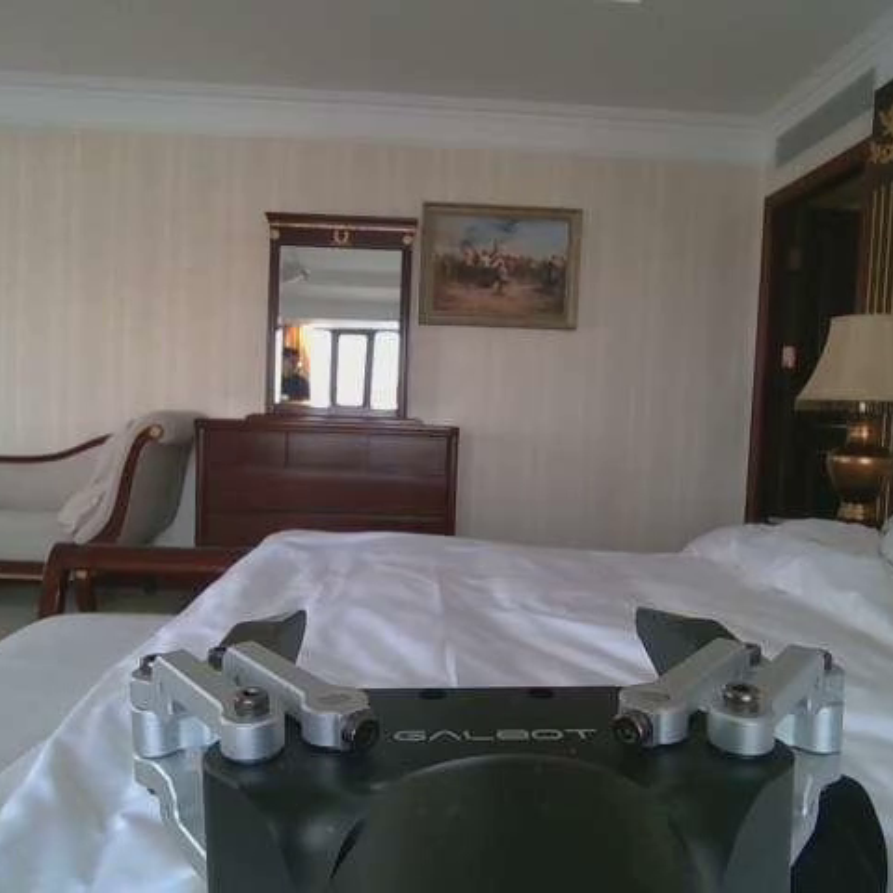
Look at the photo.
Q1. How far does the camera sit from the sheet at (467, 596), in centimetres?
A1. 122.8 centimetres.

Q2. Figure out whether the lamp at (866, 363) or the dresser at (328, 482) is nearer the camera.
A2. The lamp is closest.

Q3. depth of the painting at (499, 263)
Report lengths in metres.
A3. Its depth is about 3.688 metres.

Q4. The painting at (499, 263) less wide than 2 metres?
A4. yep

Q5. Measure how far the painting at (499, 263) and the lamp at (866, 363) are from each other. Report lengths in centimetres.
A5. That's roughly 181.1 centimetres.

